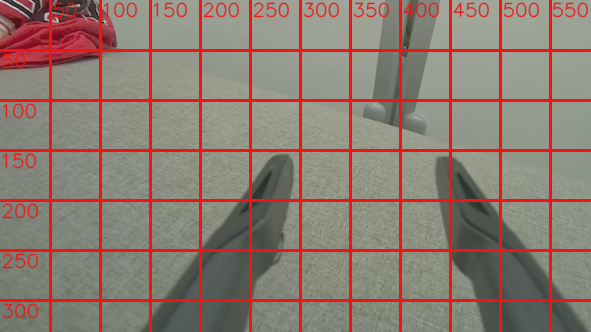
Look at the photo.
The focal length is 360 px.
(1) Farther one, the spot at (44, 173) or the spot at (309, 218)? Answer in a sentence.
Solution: Of the spot at (44, 173) and the spot at (309, 218), the more remote from the camera is the spot at (44, 173).
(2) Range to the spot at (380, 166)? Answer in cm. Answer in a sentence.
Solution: The distance from the camera to the spot at (380, 166) is 25.7 centimetres.
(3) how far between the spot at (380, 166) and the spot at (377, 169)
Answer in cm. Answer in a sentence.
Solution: The Euclidean distance from the spot at (380, 166) to the spot at (377, 169) measures 0.7 centimetres.
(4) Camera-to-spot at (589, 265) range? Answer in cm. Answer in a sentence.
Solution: The distance from the camera to the spot at (589, 265) is 18.3 centimetres.
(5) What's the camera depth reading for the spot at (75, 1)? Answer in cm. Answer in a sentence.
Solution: From where the picture was taken, the spot at (75, 1) is about 43.0 centimetres away.
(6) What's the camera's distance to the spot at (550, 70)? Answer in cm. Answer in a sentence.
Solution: From the lens, the spot at (550, 70) is about 44.9 centimetres away.
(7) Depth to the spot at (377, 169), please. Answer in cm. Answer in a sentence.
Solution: The camera's distance to the spot at (377, 169) comes out to 25.1 centimetres.
